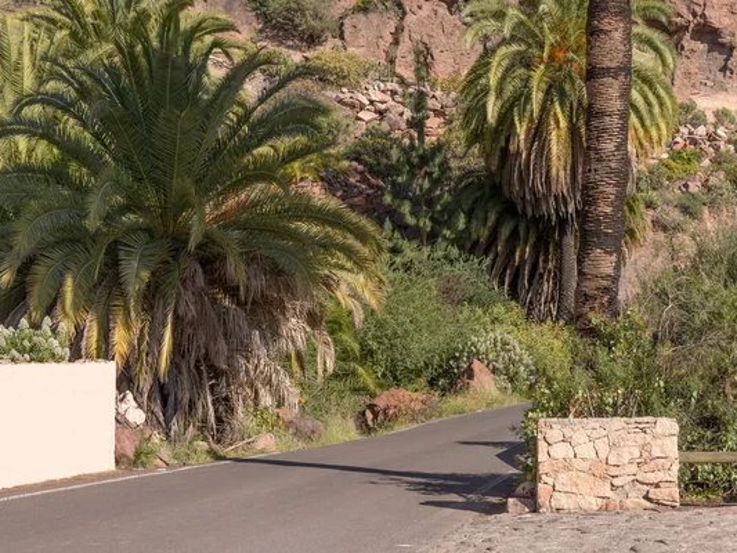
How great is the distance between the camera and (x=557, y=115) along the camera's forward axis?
37.4 metres

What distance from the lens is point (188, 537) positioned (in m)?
11.3

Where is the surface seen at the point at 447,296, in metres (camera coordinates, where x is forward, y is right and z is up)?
(40.07, 2.59, -0.66)

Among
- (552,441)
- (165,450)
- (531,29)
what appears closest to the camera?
(552,441)

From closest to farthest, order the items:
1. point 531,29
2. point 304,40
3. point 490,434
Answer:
point 490,434
point 531,29
point 304,40

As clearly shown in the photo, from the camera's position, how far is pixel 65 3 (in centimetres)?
2868

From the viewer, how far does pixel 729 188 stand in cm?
5631

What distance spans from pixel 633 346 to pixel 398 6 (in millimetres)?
52921

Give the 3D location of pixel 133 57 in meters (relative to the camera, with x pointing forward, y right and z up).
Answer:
(20.66, -3.98, 3.71)

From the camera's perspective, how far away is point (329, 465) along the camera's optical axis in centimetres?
1799

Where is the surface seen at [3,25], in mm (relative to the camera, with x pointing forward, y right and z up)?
(26280, -7852, 5399)

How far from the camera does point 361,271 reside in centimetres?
2219

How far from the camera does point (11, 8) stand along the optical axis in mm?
55597

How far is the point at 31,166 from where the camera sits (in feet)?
67.9

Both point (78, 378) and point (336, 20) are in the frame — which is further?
point (336, 20)

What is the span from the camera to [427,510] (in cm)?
1333

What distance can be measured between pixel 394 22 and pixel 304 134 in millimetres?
45371

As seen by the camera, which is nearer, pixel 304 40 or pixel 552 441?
pixel 552 441

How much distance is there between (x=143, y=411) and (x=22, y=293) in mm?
3068

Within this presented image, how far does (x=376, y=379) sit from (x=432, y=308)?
4.25m

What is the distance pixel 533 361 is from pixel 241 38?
36124 mm

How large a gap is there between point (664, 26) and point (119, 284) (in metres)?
50.0

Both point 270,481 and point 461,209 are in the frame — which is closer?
point 270,481
